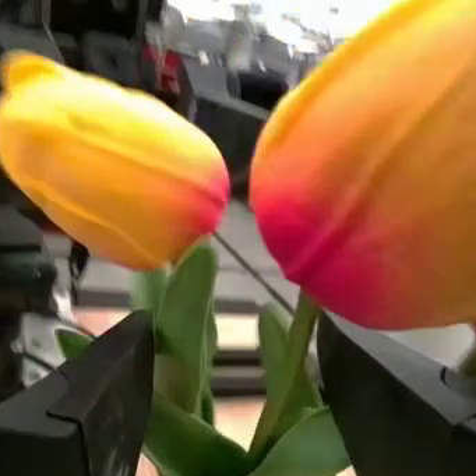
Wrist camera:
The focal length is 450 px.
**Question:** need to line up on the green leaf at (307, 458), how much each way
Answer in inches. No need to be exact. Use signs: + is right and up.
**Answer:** (+1, -1)

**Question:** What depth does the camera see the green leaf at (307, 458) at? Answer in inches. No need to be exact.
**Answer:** 4

